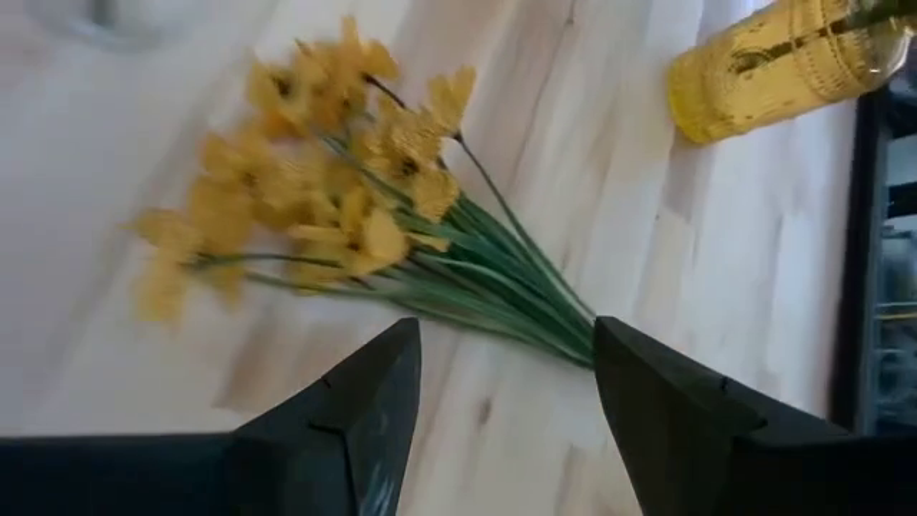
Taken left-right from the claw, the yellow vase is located 164 millimetres right.
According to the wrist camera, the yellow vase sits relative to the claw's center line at 69 millimetres up.
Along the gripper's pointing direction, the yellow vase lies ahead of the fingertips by 171 millimetres.
